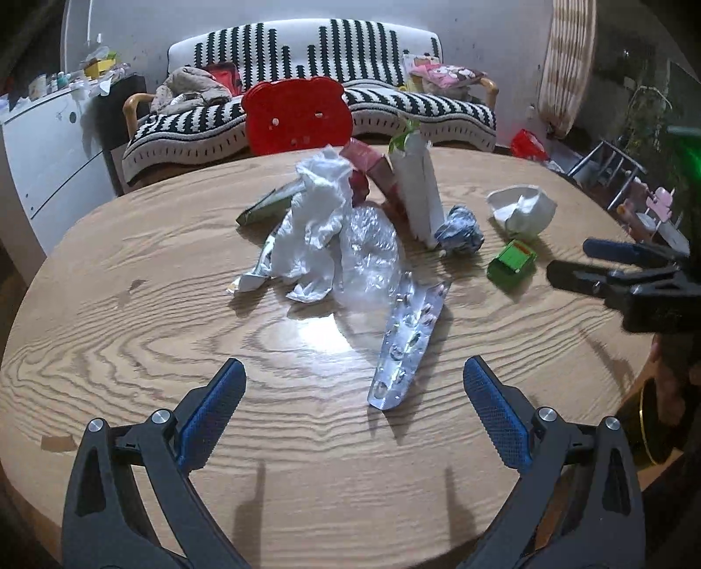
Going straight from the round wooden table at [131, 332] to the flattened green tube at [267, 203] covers 18.2 cm.
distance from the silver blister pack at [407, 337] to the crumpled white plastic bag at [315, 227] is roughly 10.4 cm
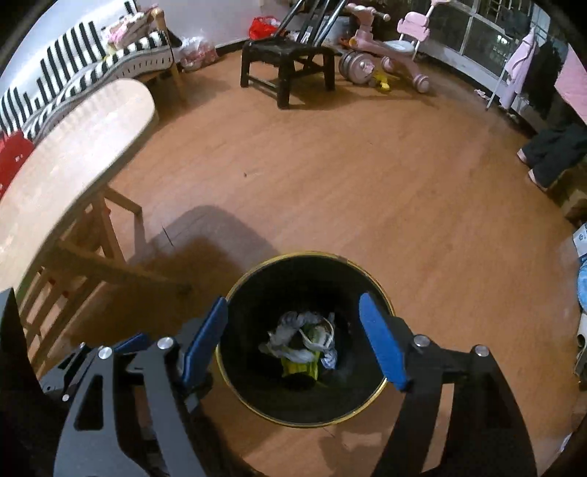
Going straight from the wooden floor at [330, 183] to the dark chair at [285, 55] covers 62.8 cm.
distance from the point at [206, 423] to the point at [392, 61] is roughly 199.8 cm
